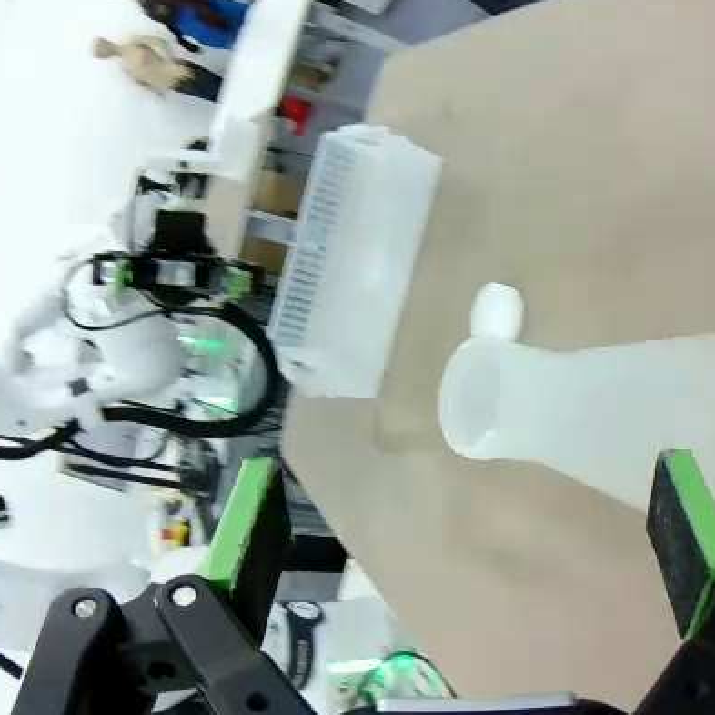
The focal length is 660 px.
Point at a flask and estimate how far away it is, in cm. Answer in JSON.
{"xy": [624, 419], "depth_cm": 24.9}
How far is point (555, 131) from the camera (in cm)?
52.1
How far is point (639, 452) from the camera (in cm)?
25.4
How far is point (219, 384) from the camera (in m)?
1.860
